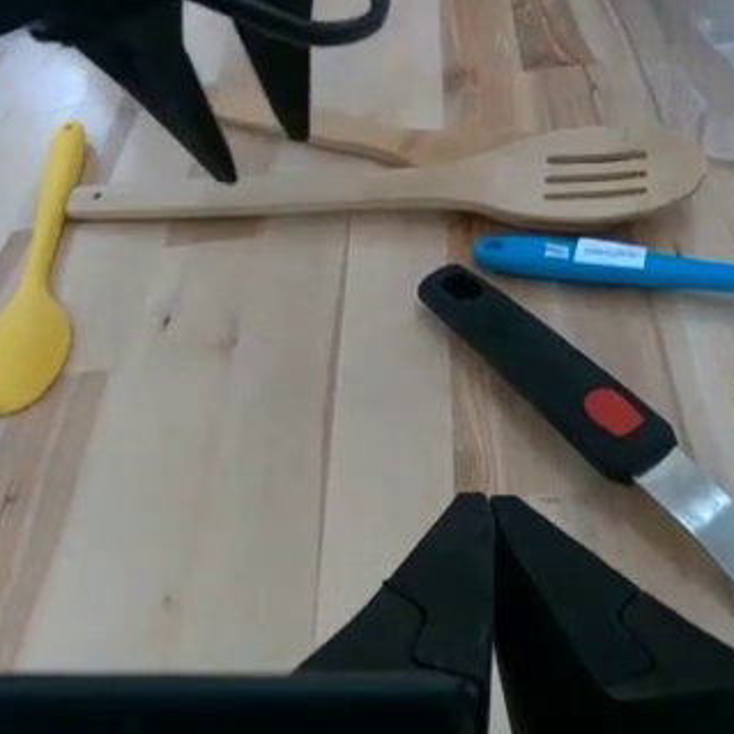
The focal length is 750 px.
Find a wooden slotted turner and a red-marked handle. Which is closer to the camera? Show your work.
Wooden slotted turner: pixel (574, 178), depth ≈ 31.9 cm
Red-marked handle: pixel (620, 436), depth ≈ 22.7 cm
Comparison: 22.7 < 31.9
Answer: red-marked handle
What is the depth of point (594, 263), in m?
0.29
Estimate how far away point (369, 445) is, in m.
0.27
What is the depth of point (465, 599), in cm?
7.1
